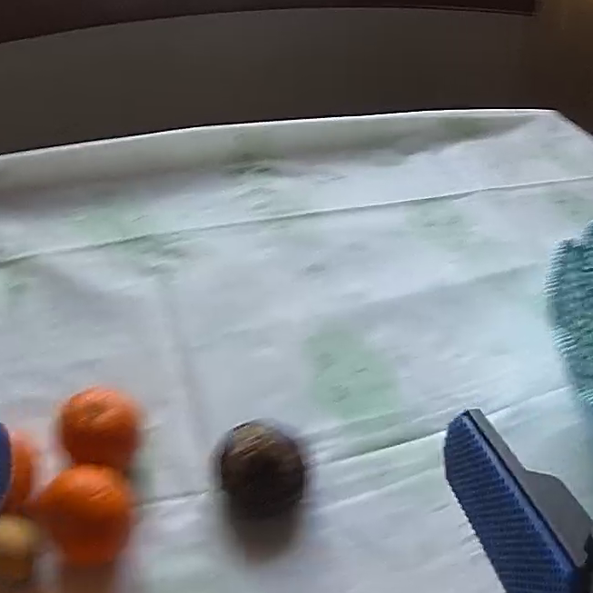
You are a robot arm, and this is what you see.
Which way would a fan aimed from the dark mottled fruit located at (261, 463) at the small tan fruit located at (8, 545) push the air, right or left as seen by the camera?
left

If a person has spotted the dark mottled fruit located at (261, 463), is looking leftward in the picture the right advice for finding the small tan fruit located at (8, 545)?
yes

